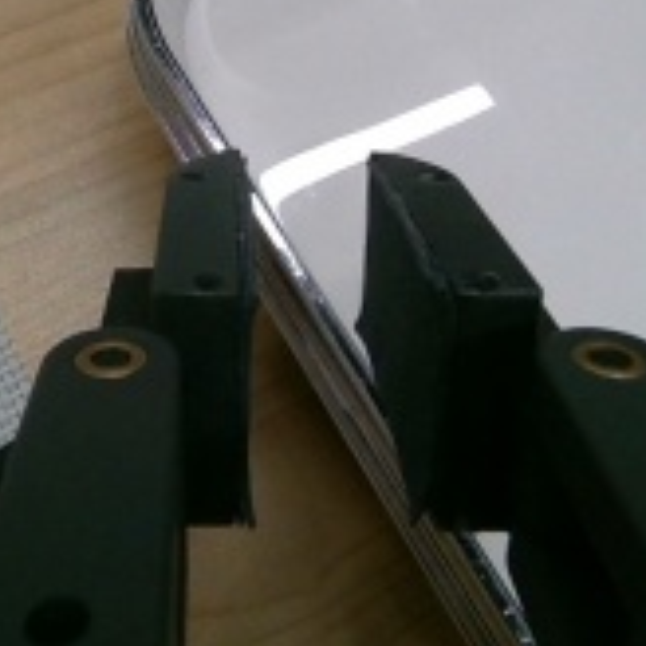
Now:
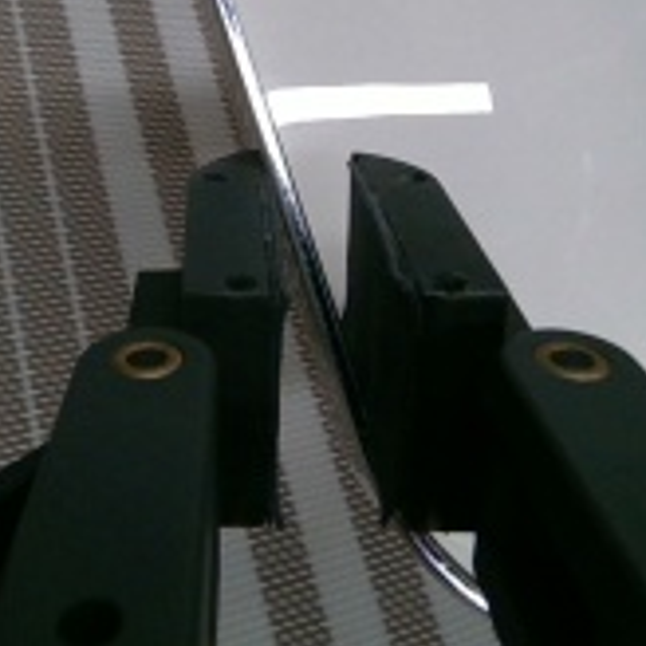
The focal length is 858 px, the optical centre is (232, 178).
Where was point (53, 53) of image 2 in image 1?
out of view
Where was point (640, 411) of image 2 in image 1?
on the gripper
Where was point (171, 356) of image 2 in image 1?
on the gripper
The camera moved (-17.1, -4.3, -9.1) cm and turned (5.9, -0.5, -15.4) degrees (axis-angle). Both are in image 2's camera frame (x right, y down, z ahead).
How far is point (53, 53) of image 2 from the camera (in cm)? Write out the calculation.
In image 1: out of view, so can't triangulate
Depth ≈ 20.7 cm
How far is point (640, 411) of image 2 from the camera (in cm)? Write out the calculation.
In image 1: it moves with the camera, so can't triangulate
Depth ≈ 6.2 cm
